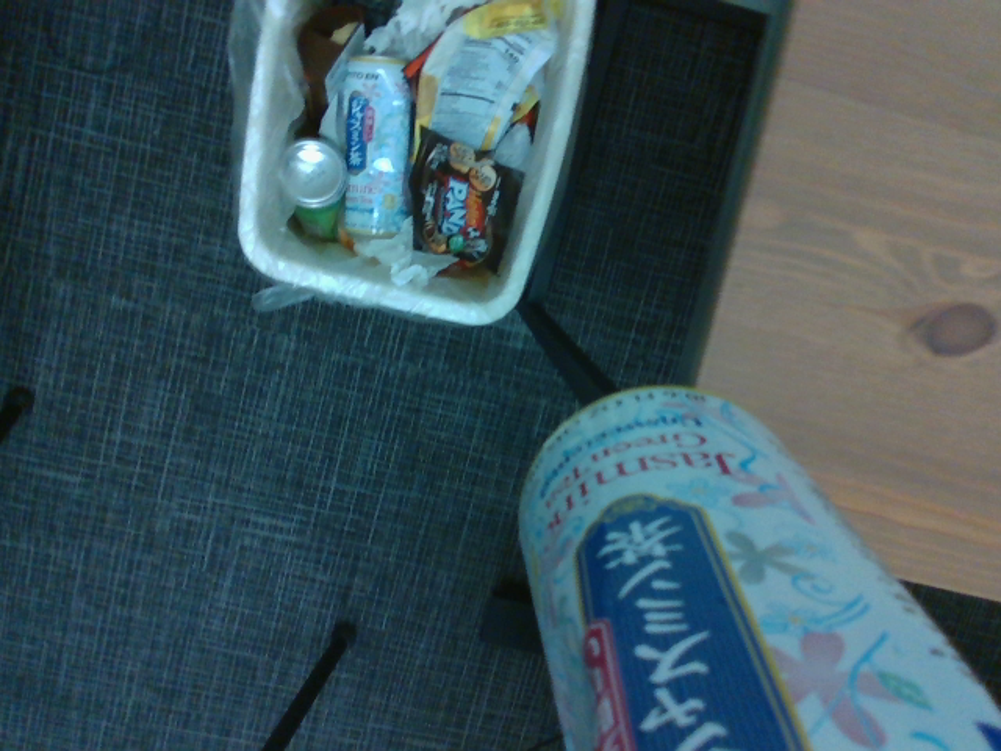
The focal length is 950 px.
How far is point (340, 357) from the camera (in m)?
0.983
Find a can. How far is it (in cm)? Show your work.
Pixel: (377, 89)
Endpoints: (346, 146), (409, 146)
Size in pixels = 409 − 346 = 63 px
True size ≈ 4.8 cm
Distance = focal length × true size ÷ size in pixels = 950 × 4.8 ÷ 63 = 72.4 cm
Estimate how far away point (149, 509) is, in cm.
100.7
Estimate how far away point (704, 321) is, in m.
0.371
